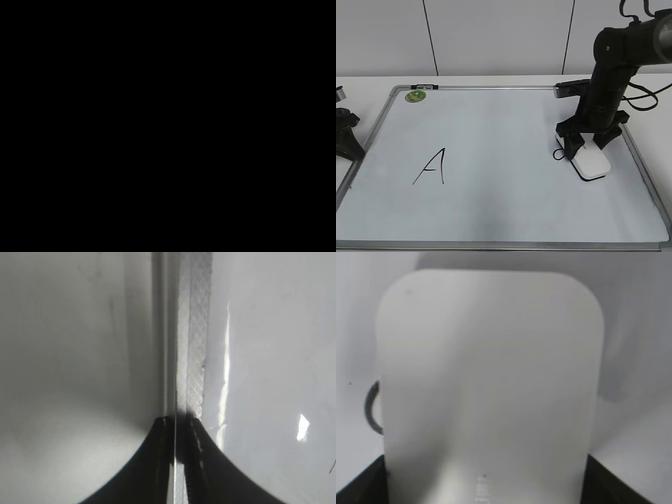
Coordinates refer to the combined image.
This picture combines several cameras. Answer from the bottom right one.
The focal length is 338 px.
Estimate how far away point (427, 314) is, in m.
0.095
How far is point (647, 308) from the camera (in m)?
0.116
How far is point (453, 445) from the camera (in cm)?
10.6
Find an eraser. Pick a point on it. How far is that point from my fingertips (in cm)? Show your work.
Where the fingertips would meet: at (482, 476), depth ≈ 12.1 cm
Eraser: at (486, 405), depth ≈ 10.2 cm
Forward = object depth - fingertip depth = 10.2 - 12.1 = -1.9 cm
Right of the fingertips ≈ 0.2 cm
Down from the fingertips ≈ -2.6 cm
Straight-line distance = sqrt(forward^2 + right^2 + down^2) = sqrt((-1.9)^2 + 0.2^2 + (-2.6)^2) = 3.2 cm
